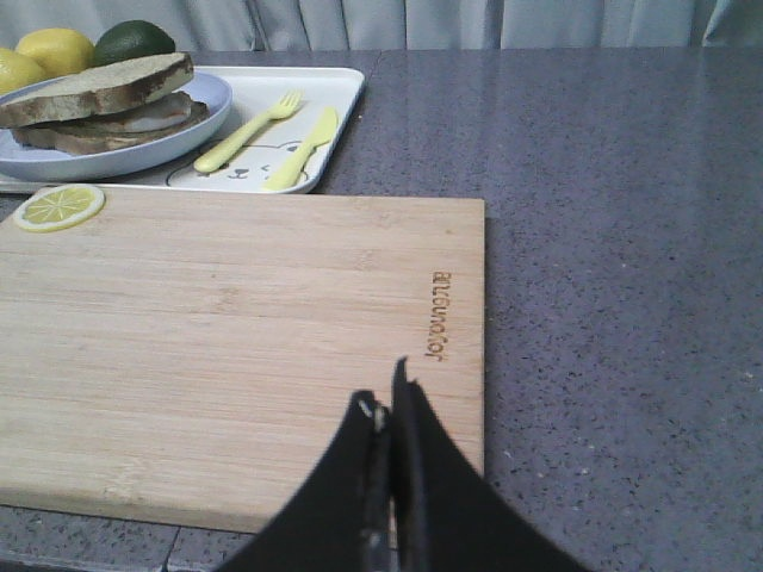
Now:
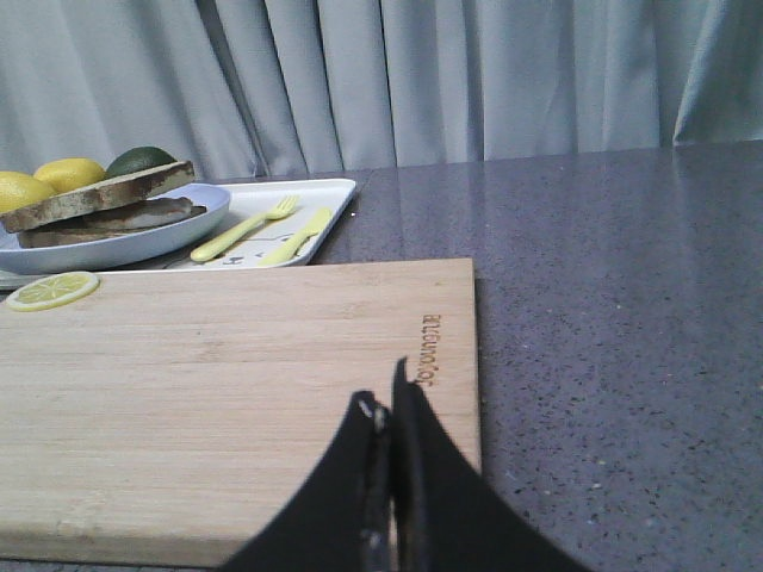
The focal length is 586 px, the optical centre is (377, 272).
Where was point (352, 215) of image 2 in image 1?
[359, 118]
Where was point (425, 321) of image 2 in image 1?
[435, 279]
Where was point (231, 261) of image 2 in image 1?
[236, 174]
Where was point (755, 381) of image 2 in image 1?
[741, 366]
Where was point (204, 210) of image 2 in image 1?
[204, 109]
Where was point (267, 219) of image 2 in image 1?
[271, 119]
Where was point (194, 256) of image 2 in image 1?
[199, 167]
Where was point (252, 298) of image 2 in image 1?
[263, 234]
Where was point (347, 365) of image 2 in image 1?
[360, 329]
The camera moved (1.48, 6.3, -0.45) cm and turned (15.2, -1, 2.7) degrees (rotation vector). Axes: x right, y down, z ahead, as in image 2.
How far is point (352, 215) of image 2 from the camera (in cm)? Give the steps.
In image 1: (359, 118)
Lens distortion: small
Corrected for the turn = (359, 118) rotated by (-15.2, 1, -2.7) degrees = (366, 278)
Disparity in y = 278 - 215 = 63 px
Pixels from centre = 278 - 272 = 6 px
Depth = (focal length * move down - pixels from centre * move ahead) / disparity = (586 * 6.3 - 6 * (-0.45)) / 63 = (3691.8 - (-2.7)) / 63 = 3694.5 / 63 = 58.6 cm
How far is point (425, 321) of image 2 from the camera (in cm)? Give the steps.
In image 1: (435, 279)
Lens distortion: small
Corrected for the turn = (435, 279) rotated by (-15.2, 1, -2.7) degrees = (452, 436)
Disparity in y = 436 - 321 = 115 px
Pixels from centre = 436 - 272 = 164 px
Depth = (focal length * move down - pixels from centre * move ahead) / disparity = (586 * 6.3 - 164 * (-0.45)) / 115 = (3691.8 - (-73.8)) / 115 = 3765.6 / 115 = 32.7 cm
